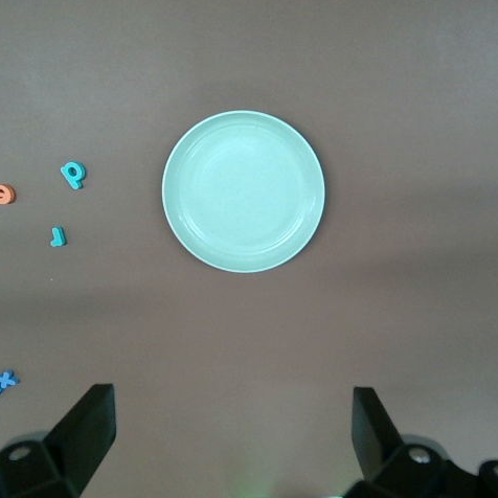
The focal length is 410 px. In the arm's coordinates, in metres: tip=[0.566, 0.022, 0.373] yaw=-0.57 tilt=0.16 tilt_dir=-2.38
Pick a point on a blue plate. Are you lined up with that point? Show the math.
Blue plate: at (244, 183)
Where the gripper would land: (263, 218)
Offset right in the image ~ -0.024 m
Offset up in the image ~ 0.045 m
Image right, in the arm's axes = (cos(yaw), sin(yaw)) = (cos(-0.57), sin(-0.57)) = (0.842, -0.540)
Image up, in the arm's axes = (-sin(yaw), cos(yaw)) = (0.540, 0.842)
Move = offset right * image right + offset up * image up = -0.024 * (0.842, -0.540) + 0.045 * (0.540, 0.842) = (0.004, 0.051) m
Goal = tip + move = (0.566, 0.022) + (0.004, 0.051) = (0.570, 0.073) m
Length of the move = sqrt(0.004**2 + 0.051**2) = 0.051 m
Lined up (within 0.02 m)? 0.051 >= 0.02, so no
